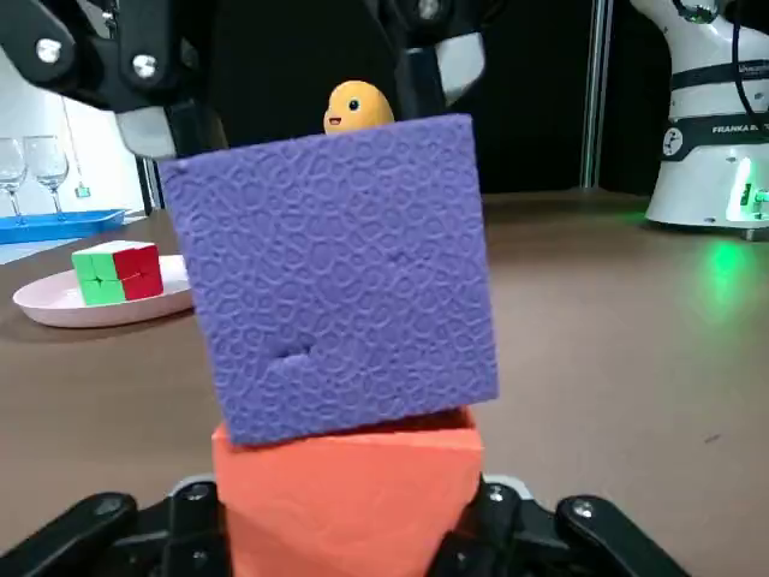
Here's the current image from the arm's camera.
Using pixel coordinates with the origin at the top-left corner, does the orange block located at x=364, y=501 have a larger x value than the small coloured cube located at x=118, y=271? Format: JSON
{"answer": "yes"}

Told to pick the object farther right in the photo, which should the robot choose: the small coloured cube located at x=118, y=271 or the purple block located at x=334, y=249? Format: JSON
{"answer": "the purple block"}

